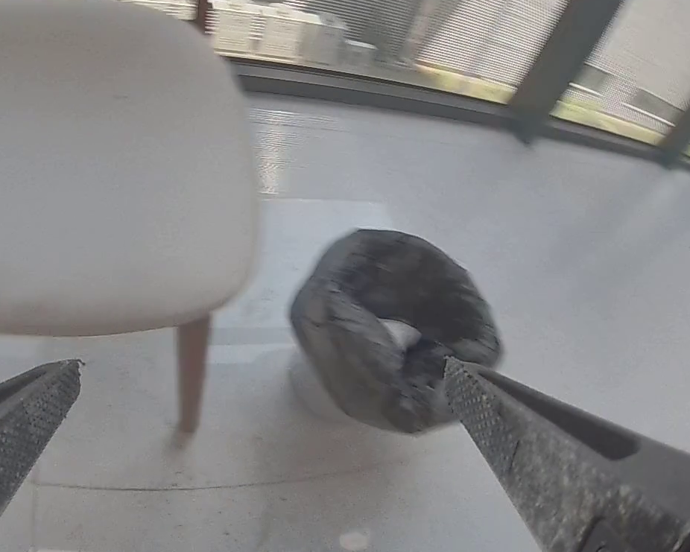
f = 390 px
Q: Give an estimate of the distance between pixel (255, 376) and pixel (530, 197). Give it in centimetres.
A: They're about 112.6 centimetres apart.
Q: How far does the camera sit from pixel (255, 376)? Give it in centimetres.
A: 61.4 centimetres from the camera.
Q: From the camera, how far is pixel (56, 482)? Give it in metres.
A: Depth: 0.406 metres.
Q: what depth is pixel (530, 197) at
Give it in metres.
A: 1.310 metres or so.
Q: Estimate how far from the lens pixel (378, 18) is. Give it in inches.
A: I'd estimate 38.4 inches.
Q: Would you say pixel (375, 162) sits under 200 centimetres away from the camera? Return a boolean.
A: True
